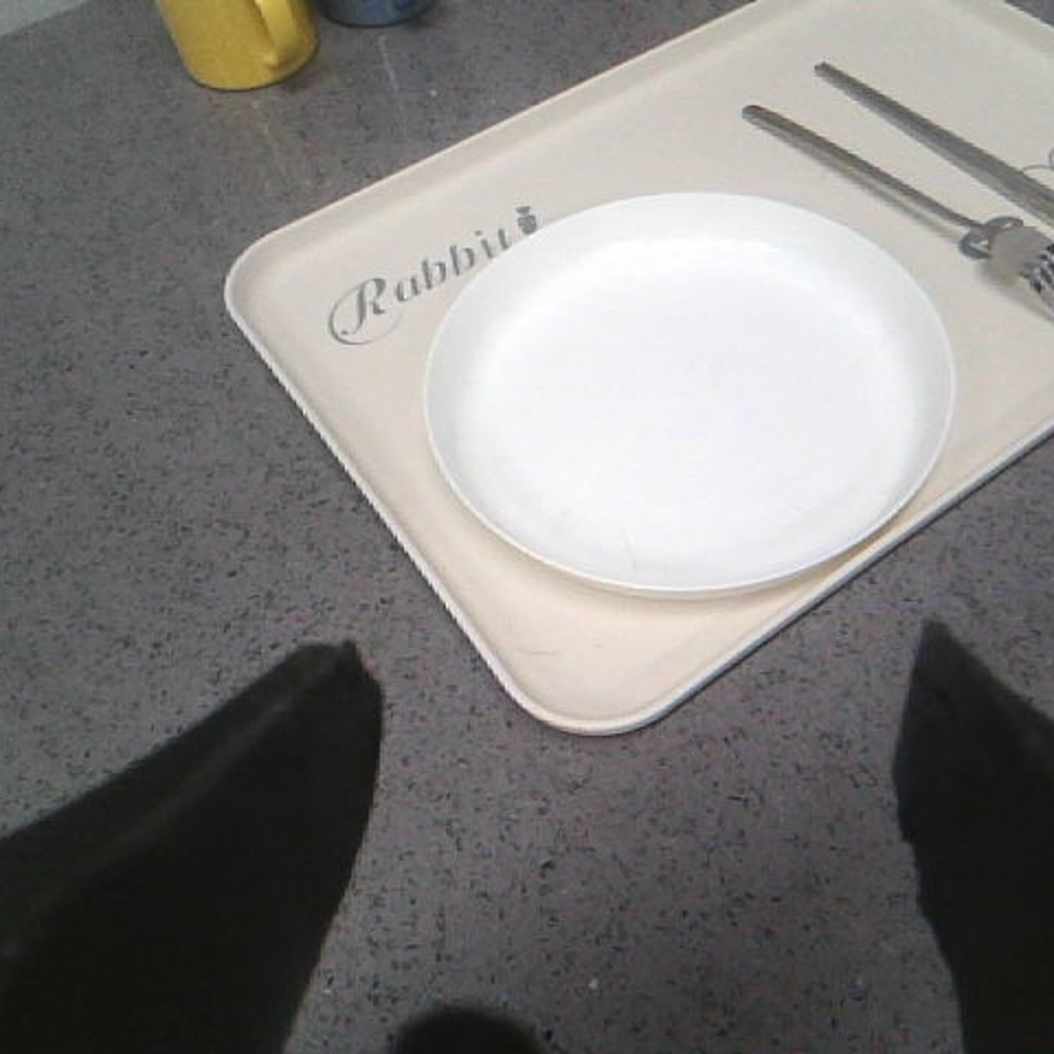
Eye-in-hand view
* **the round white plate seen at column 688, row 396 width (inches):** 7.2
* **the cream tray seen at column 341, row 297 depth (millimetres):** 435
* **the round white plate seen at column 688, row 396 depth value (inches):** 15.4
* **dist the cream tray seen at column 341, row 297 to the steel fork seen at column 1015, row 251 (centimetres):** 26.7
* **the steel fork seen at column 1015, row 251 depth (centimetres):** 42.2
